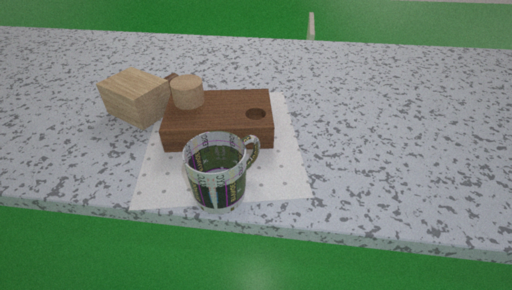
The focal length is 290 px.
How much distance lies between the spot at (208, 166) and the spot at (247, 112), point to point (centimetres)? approximately 12.5cm
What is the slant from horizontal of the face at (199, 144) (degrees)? approximately 89°
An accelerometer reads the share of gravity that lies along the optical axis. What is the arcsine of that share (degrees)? approximately 42°
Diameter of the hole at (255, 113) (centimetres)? approximately 3.4cm
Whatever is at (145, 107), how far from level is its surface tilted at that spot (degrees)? approximately 90°
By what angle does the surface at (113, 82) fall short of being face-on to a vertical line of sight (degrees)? approximately 0°
